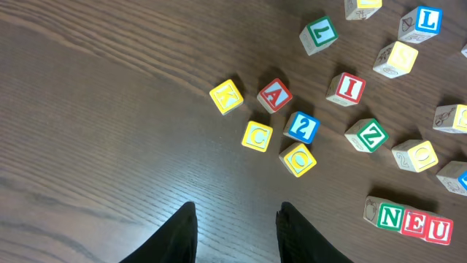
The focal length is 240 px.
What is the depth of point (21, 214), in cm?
29.9
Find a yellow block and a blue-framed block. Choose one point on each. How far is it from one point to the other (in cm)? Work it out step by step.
Yellow block: pixel (226, 95), depth ≈ 27.4 cm
Blue-framed block: pixel (440, 19), depth ≈ 28.0 cm
Gap in the image plane ≈ 27.1 cm
Depth gap = 28.0 - 27.4 = 0.6 cm
Total distance = sqrt(gap in the image plane^2 + depth gap^2) = sqrt(27.1^2 + 0.6^2) = 27.1 cm
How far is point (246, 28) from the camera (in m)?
0.305
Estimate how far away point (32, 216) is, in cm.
29.9
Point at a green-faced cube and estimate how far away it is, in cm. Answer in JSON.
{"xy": [318, 36], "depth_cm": 27.7}
